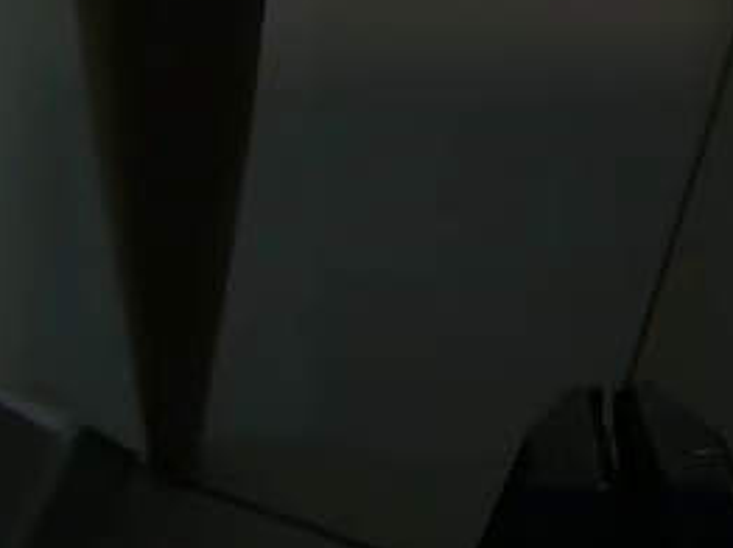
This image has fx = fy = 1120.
Input: Camera distance of the spot at pixel column 684, row 521?
Options: 4 centimeters | 7 centimeters
Output: 7 centimeters
Input: is the spot at pixel column 107, row 420 behind the spot at pixel column 65, row 440 depth-wise
Options: Yes | No
Output: Yes
Input: For this image, determine the depth of the spot at pixel column 306, row 513.
Options: 37 centimeters | 21 centimeters | 64 centimeters
Output: 64 centimeters
Input: From where this photo was taken, how far away is the spot at pixel column 639, row 339?
Options: 197 centimeters | 97 centimeters | 138 centimeters | 68 centimeters
Output: 68 centimeters
Input: how about the spot at pixel column 183, row 485, is it farther than 100 centimeters from the camera
Options: No | Yes
Output: No
